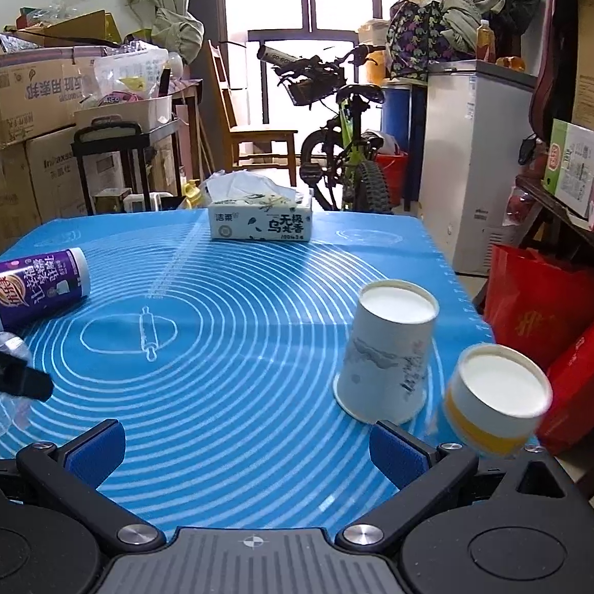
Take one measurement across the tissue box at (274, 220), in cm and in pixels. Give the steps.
Actual span ≈ 13.6 cm
Edge pixels: (210, 225), (311, 218)
Span in pixels = √((311 - 210)² + (225 - 218)²) = 101 px
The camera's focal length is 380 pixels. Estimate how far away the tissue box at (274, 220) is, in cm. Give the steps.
Depth = focal length · actual span / span in pixels = 380 · 13.6 / 101 = 51.2 cm
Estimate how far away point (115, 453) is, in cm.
11.9
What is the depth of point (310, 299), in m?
0.38
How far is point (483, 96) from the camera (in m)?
0.93
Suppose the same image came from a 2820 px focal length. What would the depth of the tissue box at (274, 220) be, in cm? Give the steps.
Depth = focal length · actual span / span in pixels = 2820 · 13.6 / 101 = 379.7 cm
